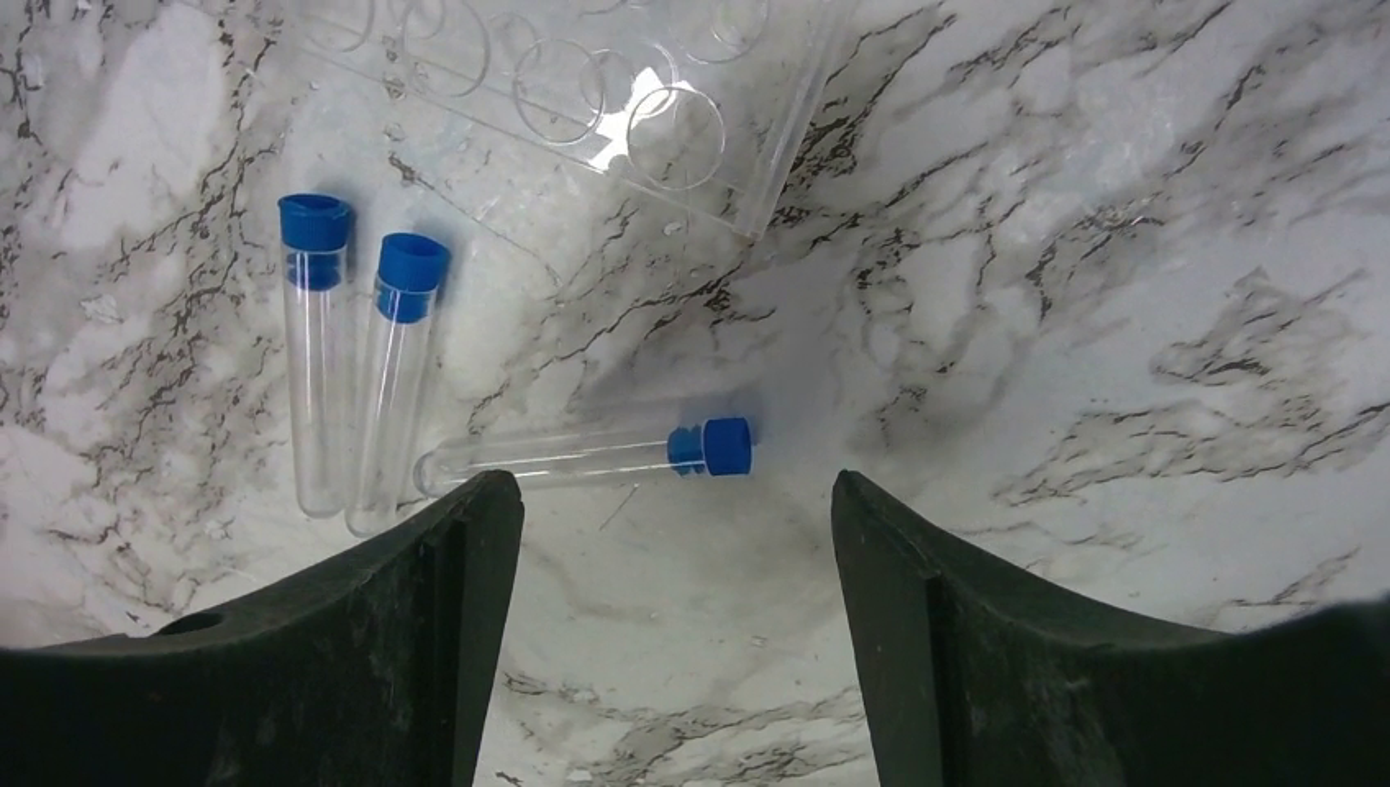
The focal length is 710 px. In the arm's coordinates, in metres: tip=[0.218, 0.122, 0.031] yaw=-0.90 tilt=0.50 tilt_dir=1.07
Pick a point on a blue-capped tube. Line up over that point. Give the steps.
Blue-capped tube: at (702, 450)
Spot straight below the gripper: (685, 463)
Error right in the image ≈ 0.004 m
Error up in the image ≈ 0.003 m
Image right, in the arm's axes = (cos(yaw), sin(yaw)) = (cos(-0.90), sin(-0.90)) = (0.622, -0.783)
Image up, in the arm's axes = (-sin(yaw), cos(yaw)) = (0.783, 0.622)
Move = error right * image right + error up * image up = 0.004 * (0.622, -0.783) + 0.003 * (0.783, 0.622) = (0.005, -0.001) m
Goal = tip + move = (0.218, 0.122) + (0.005, -0.001) = (0.223, 0.121) m
Distance to move = sqrt(0.005^2 + (-0.001)^2) = 0.005 m
Already lined up (within 0.02 m)? 0.005 < 0.02, so yes
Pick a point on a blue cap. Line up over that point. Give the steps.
Blue cap: at (412, 266)
Spot straight below the gripper: (685, 463)
Error right in the image ≈ -0.056 m
Error up in the image ≈ 0.043 m
Image right, in the arm's axes = (cos(yaw), sin(yaw)) = (cos(-0.90), sin(-0.90)) = (0.622, -0.783)
Image up, in the arm's axes = (-sin(yaw), cos(yaw)) = (0.783, 0.622)
Move = error right * image right + error up * image up = -0.056 * (0.622, -0.783) + 0.043 * (0.783, 0.622) = (-0.001, 0.071) m
Goal = tip + move = (0.218, 0.122) + (-0.001, 0.071) = (0.217, 0.193) m
Distance to move = sqrt((-0.001)^2 + 0.071^2) = 0.071 m
Already lined up (within 0.02 m)? 0.071 >= 0.02, so no
